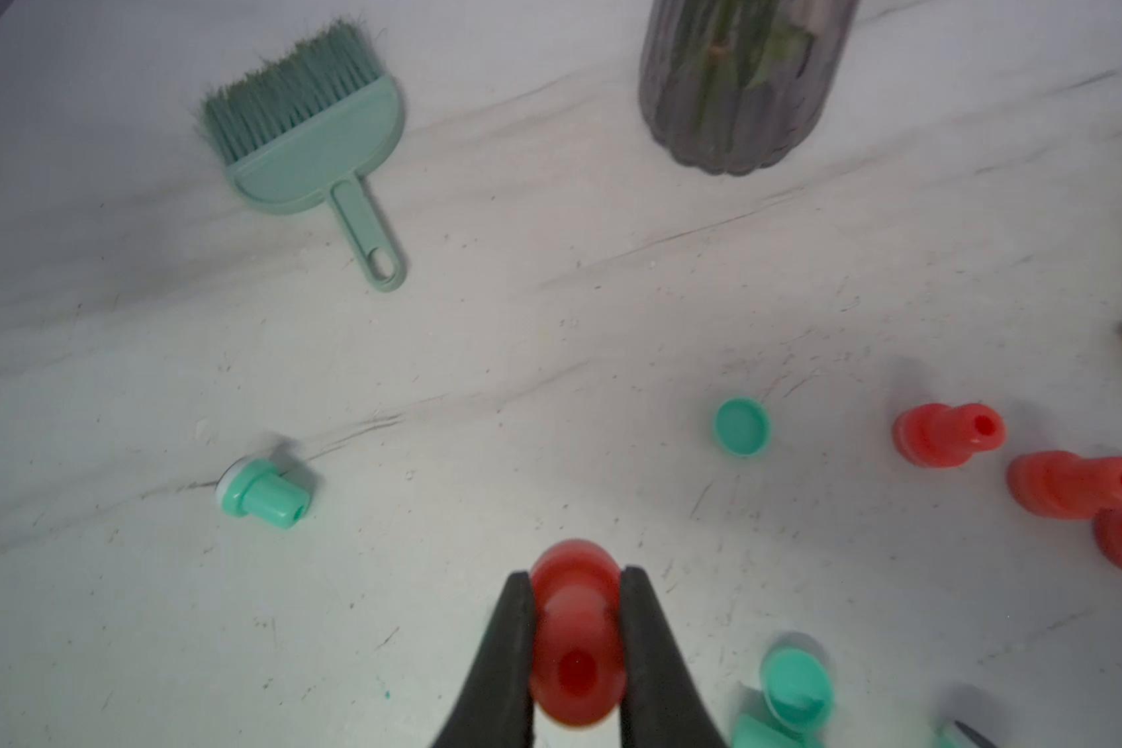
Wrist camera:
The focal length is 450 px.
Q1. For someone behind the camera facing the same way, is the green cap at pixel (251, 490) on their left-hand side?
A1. Yes.

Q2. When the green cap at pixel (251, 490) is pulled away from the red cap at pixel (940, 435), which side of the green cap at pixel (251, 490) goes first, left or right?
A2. Left.

